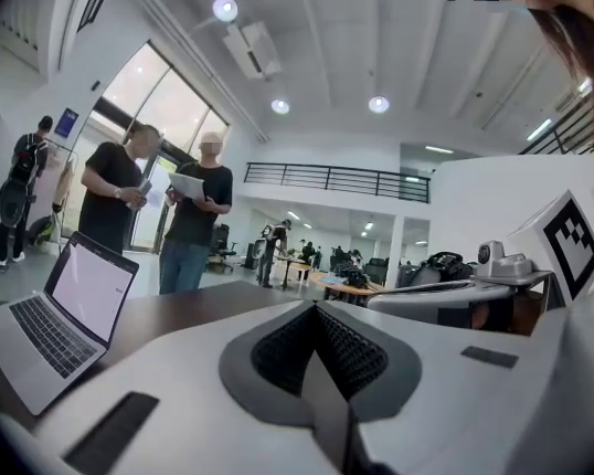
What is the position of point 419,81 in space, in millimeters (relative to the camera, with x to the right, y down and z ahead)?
(2928, -3798, 2399)

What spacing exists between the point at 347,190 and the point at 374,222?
1.246 m

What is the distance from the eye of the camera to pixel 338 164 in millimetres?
4430

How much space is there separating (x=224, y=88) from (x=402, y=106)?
4967mm

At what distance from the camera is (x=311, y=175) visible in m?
4.634

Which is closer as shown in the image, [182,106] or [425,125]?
[182,106]

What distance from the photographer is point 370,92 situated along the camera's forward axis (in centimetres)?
331.8

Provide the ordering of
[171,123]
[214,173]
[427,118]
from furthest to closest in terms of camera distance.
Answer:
[427,118]
[171,123]
[214,173]

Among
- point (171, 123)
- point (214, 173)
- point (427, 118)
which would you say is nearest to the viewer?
point (214, 173)

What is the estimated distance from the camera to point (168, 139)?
283.4 centimetres

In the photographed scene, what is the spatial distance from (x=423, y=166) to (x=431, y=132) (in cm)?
111.3

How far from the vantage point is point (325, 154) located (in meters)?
4.572

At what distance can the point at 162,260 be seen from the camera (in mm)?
1079

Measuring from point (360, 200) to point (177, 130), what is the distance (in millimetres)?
4854

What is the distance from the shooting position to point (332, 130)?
4496mm

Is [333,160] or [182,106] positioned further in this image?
[333,160]

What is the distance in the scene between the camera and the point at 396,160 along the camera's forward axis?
12.966 ft

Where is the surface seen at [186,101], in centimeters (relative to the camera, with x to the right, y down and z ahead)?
(-268.4, -307.1, 279.2)

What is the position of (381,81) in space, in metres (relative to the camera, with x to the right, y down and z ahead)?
(2.122, -4.037, 2.901)

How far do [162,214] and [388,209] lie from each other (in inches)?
217.34

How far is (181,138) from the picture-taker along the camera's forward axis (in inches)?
122.89

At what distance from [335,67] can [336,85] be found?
1.828 feet
